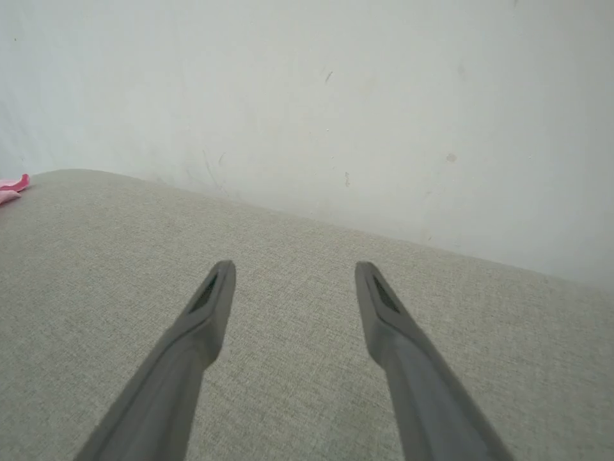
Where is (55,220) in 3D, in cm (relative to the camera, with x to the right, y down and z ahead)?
(-26.6, -1.1, 32.1)

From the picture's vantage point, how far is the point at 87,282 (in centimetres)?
22.0

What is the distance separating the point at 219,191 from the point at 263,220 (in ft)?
0.941

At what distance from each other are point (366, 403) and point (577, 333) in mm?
131

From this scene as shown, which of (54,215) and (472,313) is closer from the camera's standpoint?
(472,313)

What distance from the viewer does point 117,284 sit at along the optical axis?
0.712ft

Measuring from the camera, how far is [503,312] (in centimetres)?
18.6

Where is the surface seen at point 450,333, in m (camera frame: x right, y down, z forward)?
(0.080, 0.057, 0.171)

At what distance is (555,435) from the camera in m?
0.120

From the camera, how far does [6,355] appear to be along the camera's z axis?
0.536 ft

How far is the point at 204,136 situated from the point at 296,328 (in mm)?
444

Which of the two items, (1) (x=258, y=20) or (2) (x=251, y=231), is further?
(1) (x=258, y=20)

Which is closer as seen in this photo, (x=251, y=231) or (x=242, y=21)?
(x=251, y=231)

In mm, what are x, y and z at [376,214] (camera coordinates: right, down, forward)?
(93, -21, 429)

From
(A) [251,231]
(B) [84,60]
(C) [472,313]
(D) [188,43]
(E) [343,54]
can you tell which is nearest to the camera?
(C) [472,313]

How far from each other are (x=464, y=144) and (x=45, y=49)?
0.819m

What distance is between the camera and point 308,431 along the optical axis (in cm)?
12.4

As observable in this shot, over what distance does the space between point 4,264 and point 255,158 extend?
0.334m

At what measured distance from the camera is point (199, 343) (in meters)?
0.076

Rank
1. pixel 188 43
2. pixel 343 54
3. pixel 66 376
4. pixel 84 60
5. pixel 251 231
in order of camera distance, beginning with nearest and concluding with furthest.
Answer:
1. pixel 66 376
2. pixel 251 231
3. pixel 343 54
4. pixel 188 43
5. pixel 84 60

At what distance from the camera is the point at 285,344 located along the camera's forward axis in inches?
6.51

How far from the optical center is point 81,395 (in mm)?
141

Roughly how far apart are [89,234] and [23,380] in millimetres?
170
